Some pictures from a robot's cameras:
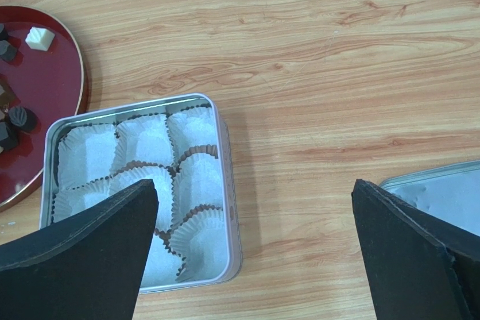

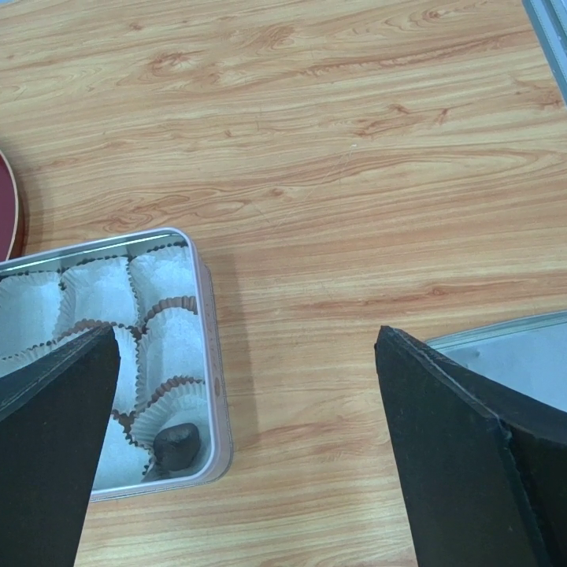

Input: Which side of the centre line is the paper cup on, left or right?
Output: left
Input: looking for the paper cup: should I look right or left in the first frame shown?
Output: left
